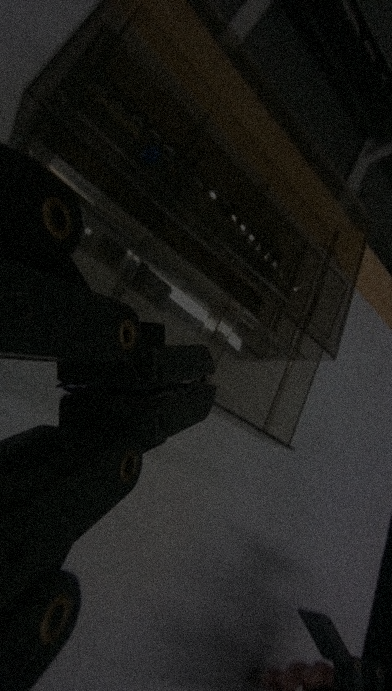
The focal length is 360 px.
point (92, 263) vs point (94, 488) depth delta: 200 millimetres
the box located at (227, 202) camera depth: 296 millimetres
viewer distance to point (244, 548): 333 millimetres
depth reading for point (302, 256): 323 millimetres
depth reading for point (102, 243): 247 millimetres
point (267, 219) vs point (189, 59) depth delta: 77 millimetres
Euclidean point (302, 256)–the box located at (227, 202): 85 millimetres
